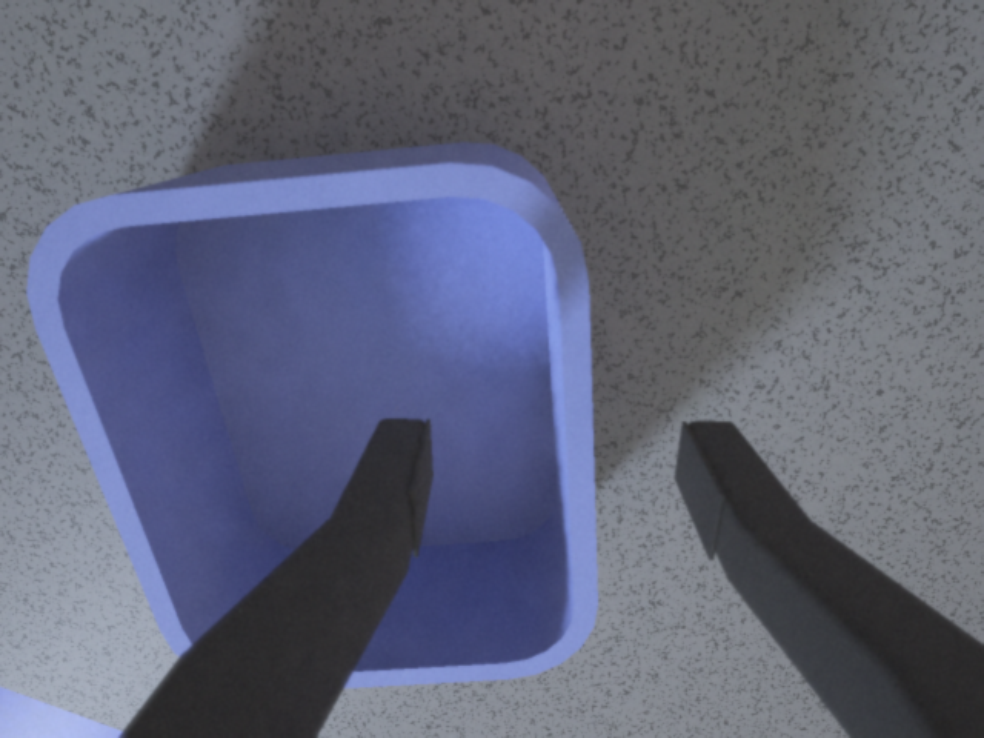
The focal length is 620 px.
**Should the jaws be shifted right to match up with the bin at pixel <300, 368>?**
no

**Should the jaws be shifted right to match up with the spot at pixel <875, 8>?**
yes

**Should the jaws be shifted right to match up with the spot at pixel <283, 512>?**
no

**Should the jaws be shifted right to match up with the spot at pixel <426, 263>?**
no

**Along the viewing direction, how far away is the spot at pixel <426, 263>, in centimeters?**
~16.8 cm

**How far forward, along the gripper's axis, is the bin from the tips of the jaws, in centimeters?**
~5.8 cm

